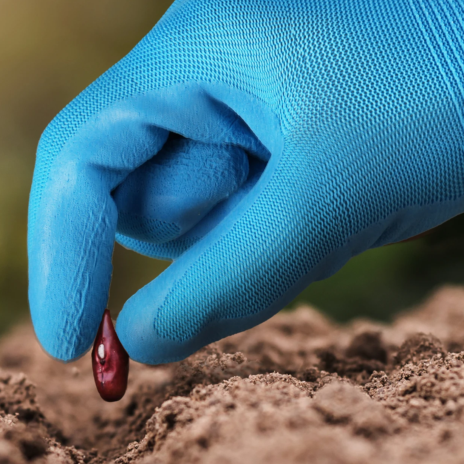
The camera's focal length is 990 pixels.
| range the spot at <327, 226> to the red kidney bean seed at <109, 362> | 0.061 meters |
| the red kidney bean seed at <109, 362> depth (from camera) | 0.235 meters |
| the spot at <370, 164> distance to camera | 0.225 meters |
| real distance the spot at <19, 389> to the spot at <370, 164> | 0.107 meters |
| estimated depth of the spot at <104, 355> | 0.235 meters |
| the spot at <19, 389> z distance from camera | 0.251 meters |
